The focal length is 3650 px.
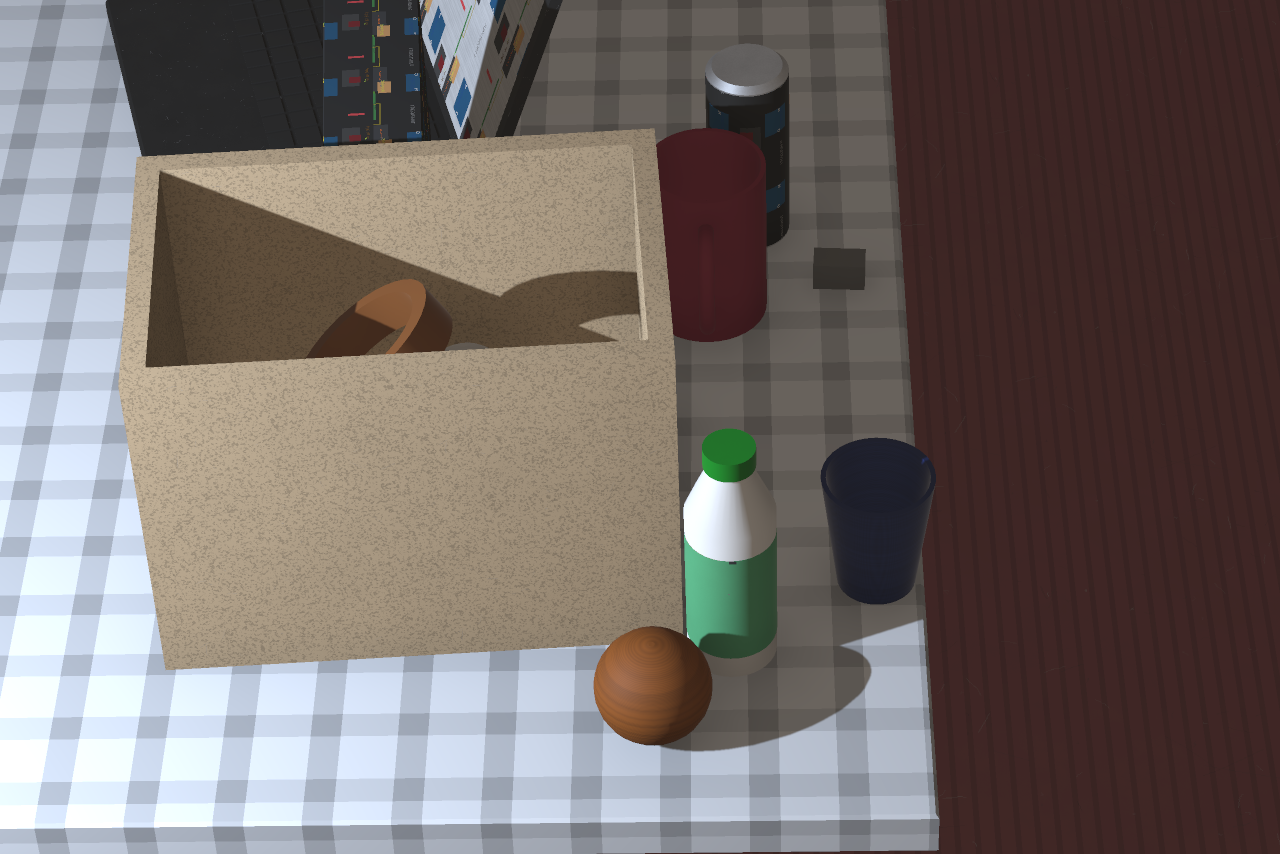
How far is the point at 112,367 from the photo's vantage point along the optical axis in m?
2.308

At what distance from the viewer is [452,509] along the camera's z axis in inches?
80.16

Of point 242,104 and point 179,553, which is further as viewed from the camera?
point 242,104

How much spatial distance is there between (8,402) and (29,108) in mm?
305

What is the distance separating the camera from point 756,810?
2017 mm

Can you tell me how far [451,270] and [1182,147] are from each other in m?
1.431

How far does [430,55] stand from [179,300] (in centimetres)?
40.6

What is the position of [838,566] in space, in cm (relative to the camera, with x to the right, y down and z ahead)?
(11.6, 8.1, 212.8)

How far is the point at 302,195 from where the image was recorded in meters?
2.118

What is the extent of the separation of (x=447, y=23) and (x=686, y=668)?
635mm

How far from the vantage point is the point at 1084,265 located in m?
3.314

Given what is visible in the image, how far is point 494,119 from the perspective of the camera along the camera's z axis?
7.799 ft

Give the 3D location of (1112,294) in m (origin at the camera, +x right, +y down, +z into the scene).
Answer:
(0.425, -0.119, 3.283)

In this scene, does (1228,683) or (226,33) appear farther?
(1228,683)

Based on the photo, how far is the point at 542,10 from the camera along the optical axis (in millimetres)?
2315

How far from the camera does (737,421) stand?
7.395 ft

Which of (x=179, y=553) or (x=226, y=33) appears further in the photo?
(x=226, y=33)
